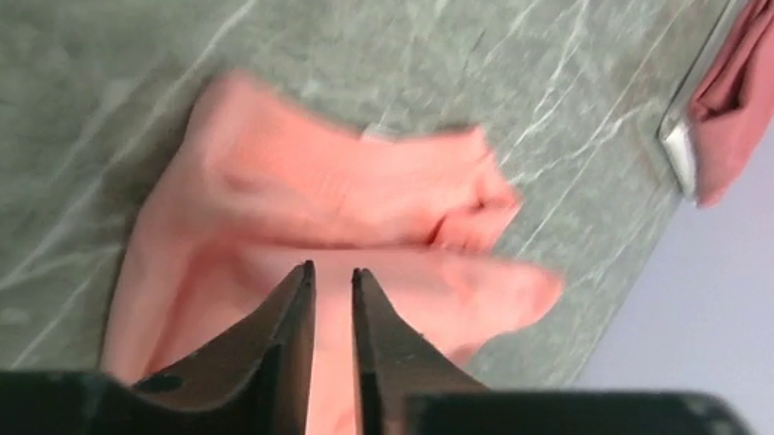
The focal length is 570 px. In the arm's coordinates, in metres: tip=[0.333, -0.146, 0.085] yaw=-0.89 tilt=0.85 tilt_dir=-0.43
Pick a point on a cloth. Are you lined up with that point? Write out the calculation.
Cloth: at (268, 189)
Where the gripper would land if it went straight down: (207, 198)
Error right in the picture: about 0.026 m
Error up in the picture: about -0.007 m
Picture right, in the arm's axes = (cos(yaw), sin(yaw)) = (cos(-0.89), sin(-0.89)) = (0.629, -0.777)
Picture up, in the arm's axes = (-sin(yaw), cos(yaw)) = (0.777, 0.629)
Move = error right * picture right + error up * picture up = 0.026 * (0.629, -0.777) + (-0.007) * (0.777, 0.629) = (0.011, -0.025) m
New position = tip + move = (0.333, -0.146) + (0.011, -0.025) = (0.344, -0.171) m
Length of the move = sqrt(0.011^2 + (-0.025)^2) = 0.027 m
Lined up (within 0.02 m)? 0.027 >= 0.02, so no
